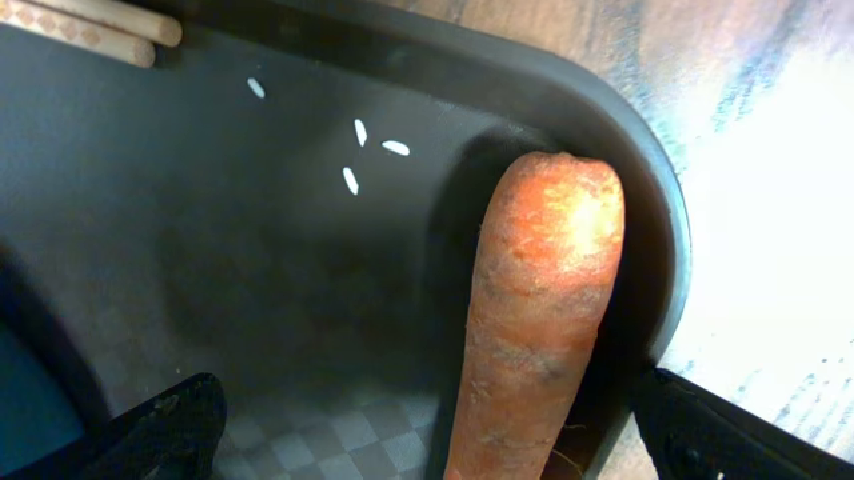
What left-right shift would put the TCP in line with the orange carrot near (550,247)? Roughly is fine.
1 inch right

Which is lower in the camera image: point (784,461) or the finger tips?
point (784,461)

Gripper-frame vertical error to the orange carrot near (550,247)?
3.3 cm up

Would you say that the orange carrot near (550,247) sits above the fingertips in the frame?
yes

